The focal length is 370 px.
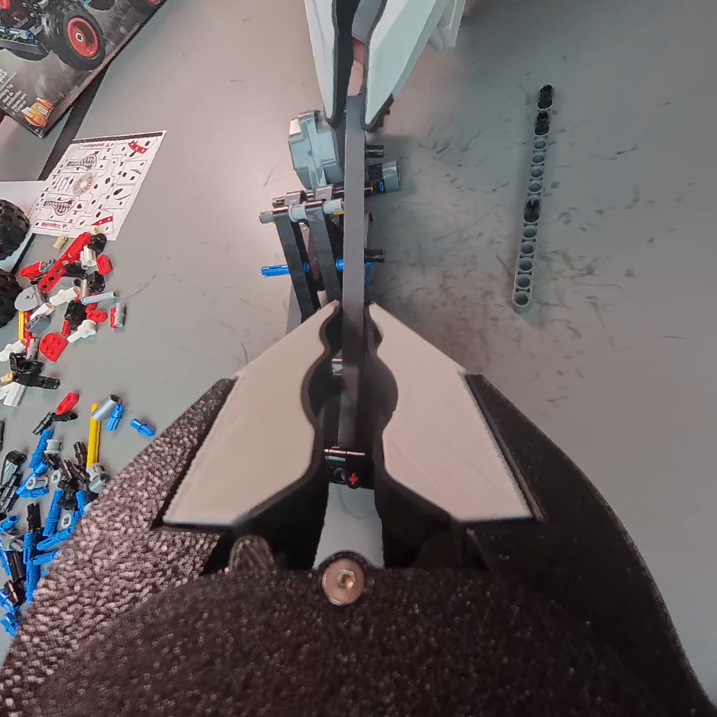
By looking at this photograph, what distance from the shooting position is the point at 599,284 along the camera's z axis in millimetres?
149

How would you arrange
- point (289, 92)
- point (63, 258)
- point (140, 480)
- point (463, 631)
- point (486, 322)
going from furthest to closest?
point (63, 258), point (289, 92), point (486, 322), point (140, 480), point (463, 631)

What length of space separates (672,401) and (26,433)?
1.174 feet

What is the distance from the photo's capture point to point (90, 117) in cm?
36.1

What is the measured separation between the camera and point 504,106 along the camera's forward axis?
191 millimetres

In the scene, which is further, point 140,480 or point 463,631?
point 140,480

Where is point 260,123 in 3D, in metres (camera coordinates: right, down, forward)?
(-0.071, -0.172, 0.263)

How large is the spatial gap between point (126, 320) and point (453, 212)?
0.221 m

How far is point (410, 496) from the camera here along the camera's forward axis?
0.230 feet

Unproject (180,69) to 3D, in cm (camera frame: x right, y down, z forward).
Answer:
(-16.2, -26.3, 32.7)

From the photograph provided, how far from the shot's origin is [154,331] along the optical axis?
23.7 cm

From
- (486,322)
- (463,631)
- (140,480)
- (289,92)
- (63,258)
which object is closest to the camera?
(463,631)

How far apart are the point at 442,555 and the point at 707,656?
0.117 m

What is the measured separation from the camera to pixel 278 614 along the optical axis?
50mm

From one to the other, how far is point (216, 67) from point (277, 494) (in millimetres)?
379

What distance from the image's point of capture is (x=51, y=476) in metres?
0.231

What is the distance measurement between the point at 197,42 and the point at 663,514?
0.474 meters

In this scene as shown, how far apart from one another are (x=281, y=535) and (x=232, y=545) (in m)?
0.010

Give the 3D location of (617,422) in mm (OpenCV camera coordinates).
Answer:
(95, 23, 134)

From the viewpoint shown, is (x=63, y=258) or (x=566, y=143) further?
(x=63, y=258)

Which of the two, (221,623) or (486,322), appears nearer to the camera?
(221,623)

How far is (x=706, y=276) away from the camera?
137 millimetres

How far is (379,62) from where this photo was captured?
0.438 ft
